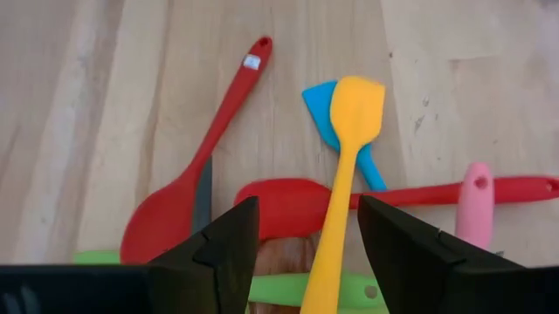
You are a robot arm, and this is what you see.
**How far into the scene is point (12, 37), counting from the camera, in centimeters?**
26.1 cm.

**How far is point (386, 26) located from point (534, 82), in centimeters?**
12.1 cm.

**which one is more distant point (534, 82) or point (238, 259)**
Point (534, 82).

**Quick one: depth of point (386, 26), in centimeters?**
23.9 cm.

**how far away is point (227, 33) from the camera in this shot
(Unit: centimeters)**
24.8 cm.

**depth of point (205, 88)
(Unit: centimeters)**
23.2 cm.

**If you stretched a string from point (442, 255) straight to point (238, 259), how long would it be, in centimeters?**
4.8 cm.

